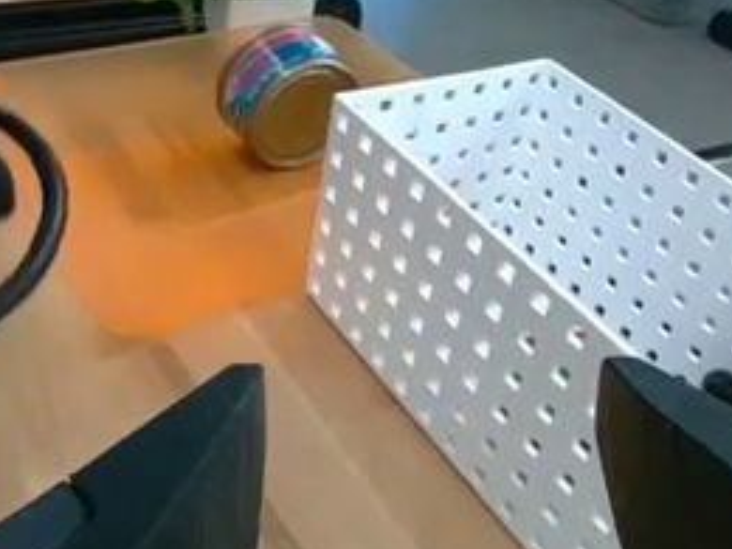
### What depth would a depth sensor at the camera report for the spot at pixel x=578, y=364?
[A] 263.8 cm
[B] 66.4 cm
[C] 132.3 cm
[D] 33.3 cm
[D] 33.3 cm

### What's the distance to the spot at pixel x=367, y=206 from the camera position?
[A] 10.4 cm
[B] 16.6 cm
[C] 42.8 cm
[D] 26.7 cm
[C] 42.8 cm

### Pick the farther one: the spot at pixel x=643, y=505 or the spot at pixel x=54, y=508.
[A] the spot at pixel x=643, y=505
[B] the spot at pixel x=54, y=508
[A] the spot at pixel x=643, y=505

### Is the spot at pixel x=142, y=302 less than 100 cm out from the lens?
[A] Yes
[B] No
[A] Yes

### Guess how far the spot at pixel x=221, y=139 is from the lens.
[A] 28.1 cm
[B] 134.1 cm
[C] 293.0 cm
[D] 61.4 cm
[D] 61.4 cm

### What's the distance from my viewpoint to the spot at pixel x=426, y=465?
[A] 84.3 cm
[B] 42.0 cm
[B] 42.0 cm

